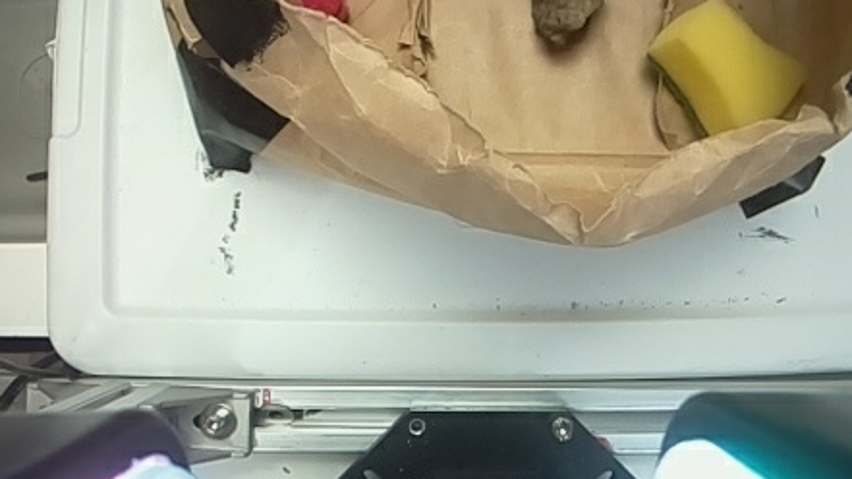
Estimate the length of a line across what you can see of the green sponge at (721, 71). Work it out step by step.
Physical size ≈ 3.6 cm
Opposite edges: (685, 99), (764, 40)
Size in pixels = √((764 − 685)² + (99 − 40)²) = 99 px
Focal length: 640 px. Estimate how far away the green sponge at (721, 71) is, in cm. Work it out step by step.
Distance = focal length × physical size ÷ size in pixels = 640 × 3.6 ÷ 99 = 23.3 cm
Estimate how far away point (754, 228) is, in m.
0.272
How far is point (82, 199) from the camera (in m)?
0.281
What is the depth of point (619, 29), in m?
0.276
